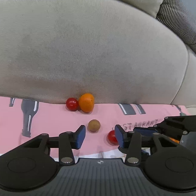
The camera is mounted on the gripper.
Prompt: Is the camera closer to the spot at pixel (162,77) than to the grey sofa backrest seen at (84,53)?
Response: Nope.

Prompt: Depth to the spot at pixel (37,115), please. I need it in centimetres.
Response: 21.7 centimetres.

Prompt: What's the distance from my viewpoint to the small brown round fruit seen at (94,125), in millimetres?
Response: 224 millimetres.

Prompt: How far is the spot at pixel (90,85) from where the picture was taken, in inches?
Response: 10.4 inches.

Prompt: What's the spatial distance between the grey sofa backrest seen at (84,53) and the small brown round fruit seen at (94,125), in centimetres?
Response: 15.2 centimetres.

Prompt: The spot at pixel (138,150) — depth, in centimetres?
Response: 6.8 centimetres.

